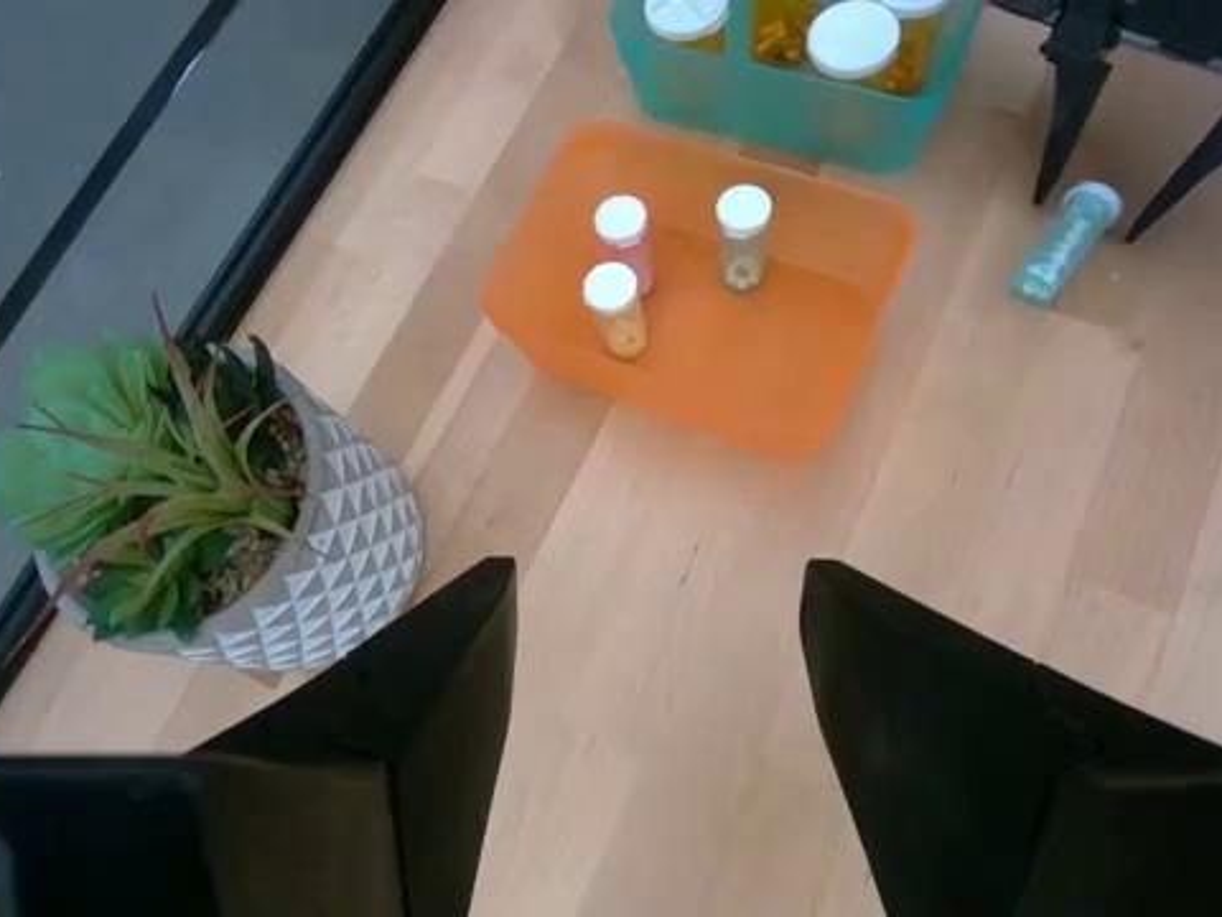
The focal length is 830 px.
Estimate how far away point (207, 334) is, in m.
0.50
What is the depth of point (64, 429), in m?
0.30
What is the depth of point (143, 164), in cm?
174.6
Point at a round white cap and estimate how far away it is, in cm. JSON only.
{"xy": [622, 215], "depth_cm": 41.5}
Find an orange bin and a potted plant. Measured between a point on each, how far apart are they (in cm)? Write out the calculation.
Orange bin: pixel (747, 370), depth ~ 44.5 cm
Potted plant: pixel (199, 497), depth ~ 29.7 cm
Offset across the image ~ 23.6 cm
Depth offset = 44.5 - 29.7 = 14.8 cm
Total distance = sqrt(offset across the image**2 + depth offset**2) = sqrt(23.6**2 + 14.8**2) = 27.9 cm
